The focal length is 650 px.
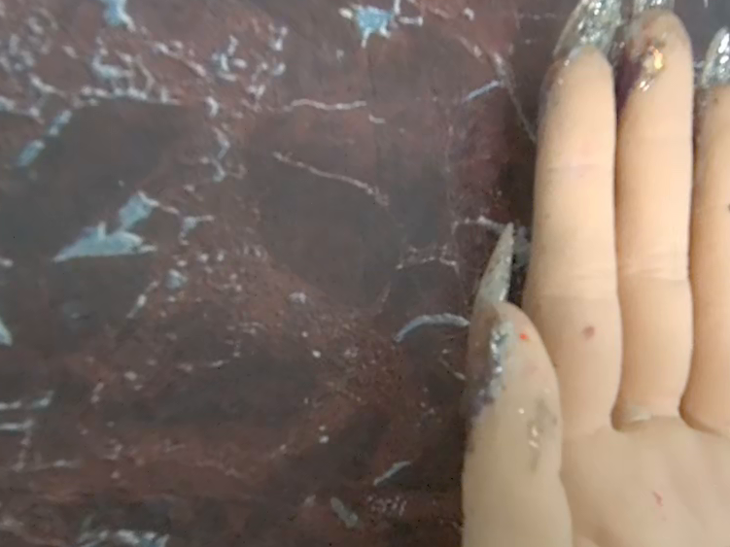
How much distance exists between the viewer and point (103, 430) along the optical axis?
101 millimetres

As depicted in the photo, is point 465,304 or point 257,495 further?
point 465,304

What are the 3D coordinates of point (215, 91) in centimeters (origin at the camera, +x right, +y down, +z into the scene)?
(-2.5, -2.8, 11.4)

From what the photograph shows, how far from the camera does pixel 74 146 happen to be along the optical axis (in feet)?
0.339

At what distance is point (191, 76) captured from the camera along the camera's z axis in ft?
0.368

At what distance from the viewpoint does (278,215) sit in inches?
4.58

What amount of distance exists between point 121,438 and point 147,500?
10 millimetres

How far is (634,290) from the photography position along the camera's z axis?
12.3 cm

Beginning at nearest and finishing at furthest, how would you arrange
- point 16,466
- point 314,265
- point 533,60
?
1. point 16,466
2. point 314,265
3. point 533,60

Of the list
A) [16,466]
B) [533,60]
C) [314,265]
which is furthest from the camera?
[533,60]

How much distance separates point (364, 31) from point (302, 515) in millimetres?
84

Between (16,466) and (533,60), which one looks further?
(533,60)

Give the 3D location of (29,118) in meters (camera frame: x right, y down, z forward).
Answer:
(-0.051, -0.022, 0.101)

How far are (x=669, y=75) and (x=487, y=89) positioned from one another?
3.4 centimetres

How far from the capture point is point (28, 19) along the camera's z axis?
0.103m

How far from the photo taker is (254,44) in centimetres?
11.7

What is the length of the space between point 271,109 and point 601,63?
0.062 metres

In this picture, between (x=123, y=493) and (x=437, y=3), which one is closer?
(x=123, y=493)

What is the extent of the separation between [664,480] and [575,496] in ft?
0.061

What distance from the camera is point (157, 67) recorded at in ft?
0.361

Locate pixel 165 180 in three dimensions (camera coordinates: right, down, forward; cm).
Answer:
(-3.3, -1.4, 10.9)

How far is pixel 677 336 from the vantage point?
4.83 inches
